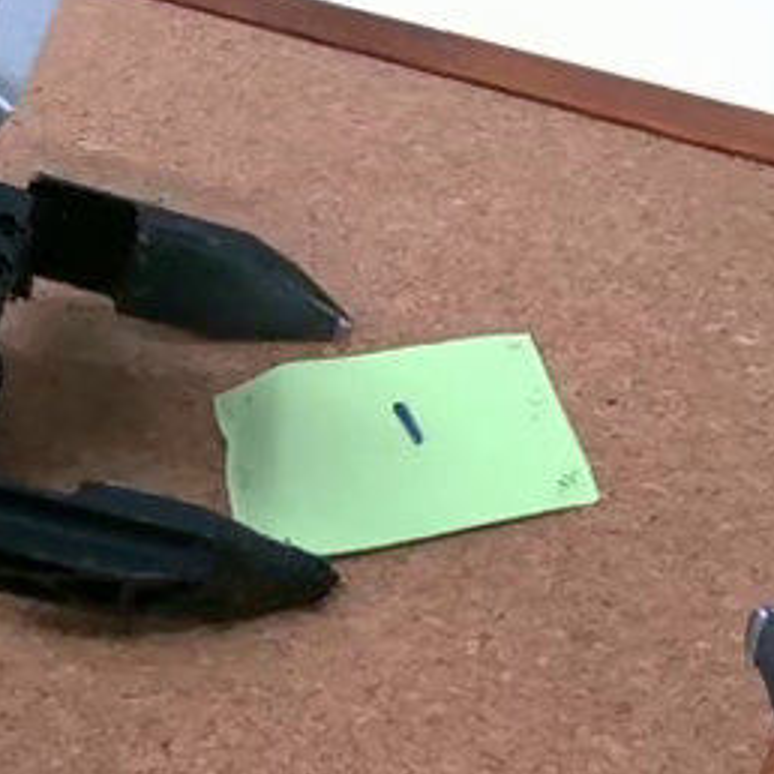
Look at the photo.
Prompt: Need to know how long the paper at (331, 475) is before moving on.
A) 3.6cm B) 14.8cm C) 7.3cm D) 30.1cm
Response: C) 7.3cm

